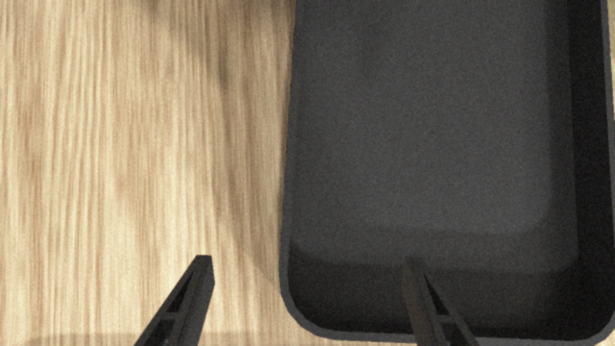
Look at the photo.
### With a tolerance of 0.04m, is the gripper pointed at the tray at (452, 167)?
no

### With a tolerance of 0.05m, is the gripper pointed at the surface at (278, 3)?
no

### With a tolerance of 0.03m, is the gripper pointed at the surface at (355, 59)?
no

### How far is the surface at (109, 17) laterally from where the fingertips are? Tell me briefly.
0.108m left, approximately.

### Tell me the along-axis distance from the gripper's tips to the tray. Tell me briefly.
About 0.094m, forward only.

### How far to go forward till I'm level with the surface at (109, 17)? Tell me briefly.
0.132m forward.

### In the tool frame, where vertically is the surface at (109, 17) compared with the gripper's line of pointing? Answer in a sentence.
Jog 0.059m up.

